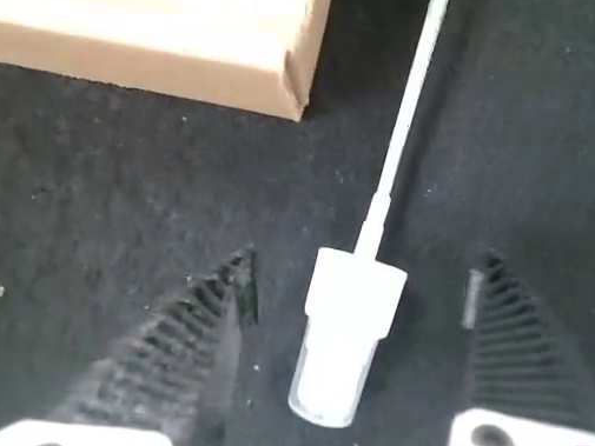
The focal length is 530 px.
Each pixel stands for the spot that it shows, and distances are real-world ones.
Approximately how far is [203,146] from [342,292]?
59 millimetres

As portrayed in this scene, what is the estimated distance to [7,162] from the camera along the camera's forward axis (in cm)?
15.9

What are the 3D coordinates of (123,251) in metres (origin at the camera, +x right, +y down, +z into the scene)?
(-0.050, 0.008, 0.156)

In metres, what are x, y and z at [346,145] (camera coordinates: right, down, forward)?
(0.014, -0.022, 0.149)

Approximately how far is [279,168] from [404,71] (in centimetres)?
4.5

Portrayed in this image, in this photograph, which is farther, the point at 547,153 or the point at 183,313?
the point at 547,153

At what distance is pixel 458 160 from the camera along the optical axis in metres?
0.147

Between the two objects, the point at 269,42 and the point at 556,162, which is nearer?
the point at 269,42

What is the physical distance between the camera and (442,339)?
0.147 meters

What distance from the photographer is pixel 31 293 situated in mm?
159

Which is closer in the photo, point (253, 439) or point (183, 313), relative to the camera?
point (183, 313)

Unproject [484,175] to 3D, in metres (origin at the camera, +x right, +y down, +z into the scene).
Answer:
(0.052, -0.013, 0.146)

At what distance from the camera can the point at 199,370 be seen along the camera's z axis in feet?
0.313

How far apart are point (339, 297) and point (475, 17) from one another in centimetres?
8.7

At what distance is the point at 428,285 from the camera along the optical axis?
0.147 metres

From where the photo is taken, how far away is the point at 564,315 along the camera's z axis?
14.4 cm

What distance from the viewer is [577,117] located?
0.144 m

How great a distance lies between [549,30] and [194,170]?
0.106 meters

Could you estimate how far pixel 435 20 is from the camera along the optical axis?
139mm

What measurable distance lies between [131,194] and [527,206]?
4.38 inches

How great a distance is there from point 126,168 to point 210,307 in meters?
0.065
